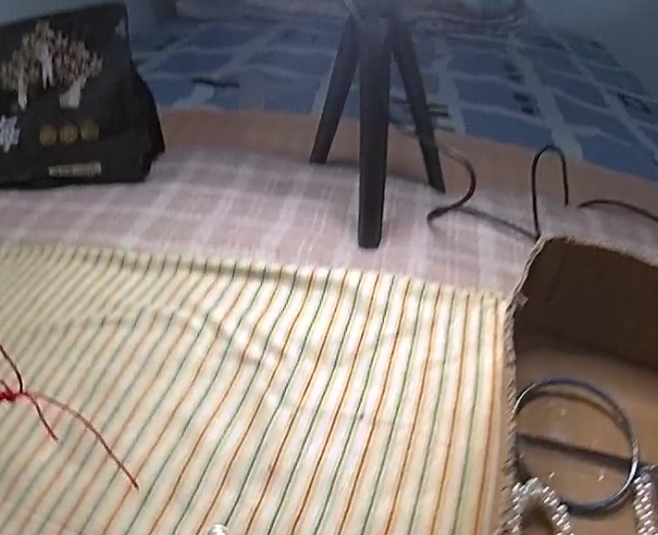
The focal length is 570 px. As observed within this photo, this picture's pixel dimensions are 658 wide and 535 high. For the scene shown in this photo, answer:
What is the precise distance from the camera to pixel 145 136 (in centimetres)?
45.3

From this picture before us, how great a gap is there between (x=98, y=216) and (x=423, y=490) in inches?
12.07

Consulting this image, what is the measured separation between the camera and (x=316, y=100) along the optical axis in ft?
2.16

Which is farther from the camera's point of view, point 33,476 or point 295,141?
point 295,141

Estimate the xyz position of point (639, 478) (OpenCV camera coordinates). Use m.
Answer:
(0.152, 0.088, 0.230)

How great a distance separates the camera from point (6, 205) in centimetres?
42.3

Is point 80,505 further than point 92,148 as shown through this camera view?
No

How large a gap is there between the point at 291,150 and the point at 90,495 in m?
0.36

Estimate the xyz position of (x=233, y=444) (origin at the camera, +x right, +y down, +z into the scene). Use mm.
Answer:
(-42, 78, 242)

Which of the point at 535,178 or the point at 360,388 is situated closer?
the point at 360,388

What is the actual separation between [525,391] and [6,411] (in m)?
0.26

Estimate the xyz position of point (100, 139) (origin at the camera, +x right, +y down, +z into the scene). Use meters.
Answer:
(-0.177, -0.111, 0.429)

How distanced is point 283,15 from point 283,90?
49.4cm

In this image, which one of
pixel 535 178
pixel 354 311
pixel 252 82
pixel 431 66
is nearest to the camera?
pixel 354 311

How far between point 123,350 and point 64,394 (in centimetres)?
4.1

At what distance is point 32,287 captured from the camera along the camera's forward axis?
12.96 inches

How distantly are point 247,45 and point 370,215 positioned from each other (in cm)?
60.9

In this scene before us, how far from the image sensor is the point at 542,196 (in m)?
0.47

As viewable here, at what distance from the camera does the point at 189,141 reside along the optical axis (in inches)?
20.35

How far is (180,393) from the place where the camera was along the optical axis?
265 mm

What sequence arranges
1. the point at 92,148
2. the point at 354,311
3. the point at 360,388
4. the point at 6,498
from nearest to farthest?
the point at 6,498 → the point at 360,388 → the point at 354,311 → the point at 92,148

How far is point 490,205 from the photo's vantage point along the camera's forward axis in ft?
1.45

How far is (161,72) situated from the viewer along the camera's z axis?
0.77m
